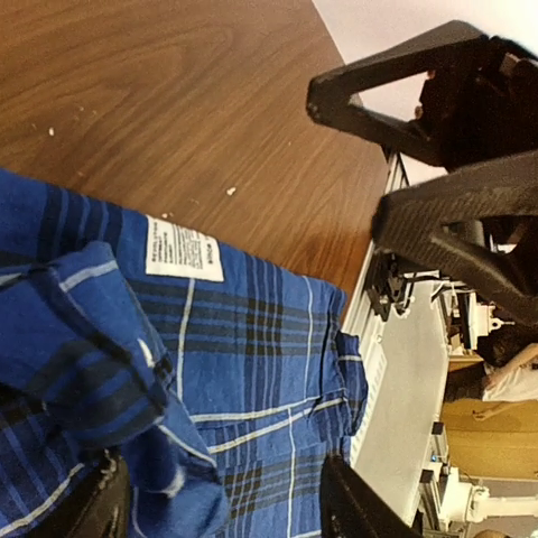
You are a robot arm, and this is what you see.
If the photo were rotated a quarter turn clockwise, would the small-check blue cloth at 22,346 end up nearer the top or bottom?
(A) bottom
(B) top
B
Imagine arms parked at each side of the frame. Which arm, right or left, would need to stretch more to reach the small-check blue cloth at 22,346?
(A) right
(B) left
A
